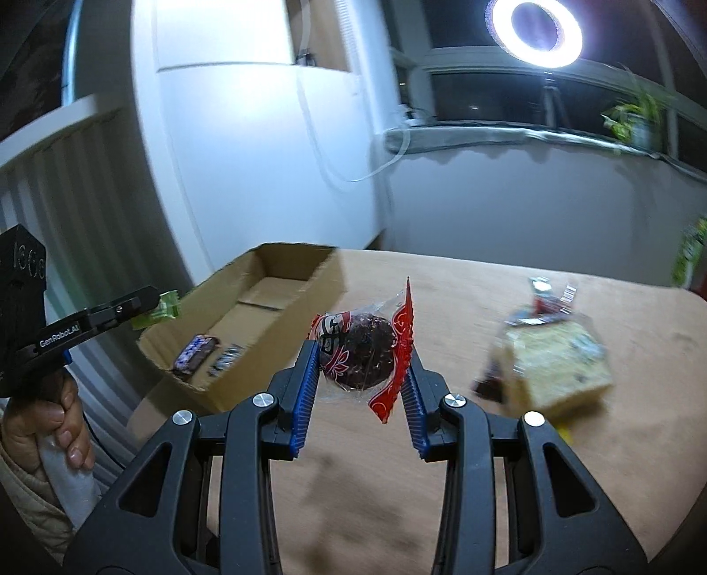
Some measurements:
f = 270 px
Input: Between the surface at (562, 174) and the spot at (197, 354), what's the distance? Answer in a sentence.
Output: In the real scene, the surface at (562, 174) and the spot at (197, 354) are separated by 34.6 inches, point to point.
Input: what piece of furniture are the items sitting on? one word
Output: Table
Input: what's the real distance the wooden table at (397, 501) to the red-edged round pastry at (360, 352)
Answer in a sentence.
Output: Between the wooden table at (397, 501) and the red-edged round pastry at (360, 352), the distance is 5.3 inches.
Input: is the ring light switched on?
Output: Yes, it's glowing.
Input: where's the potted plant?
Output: The potted plant is on the windowsill at the upper right.
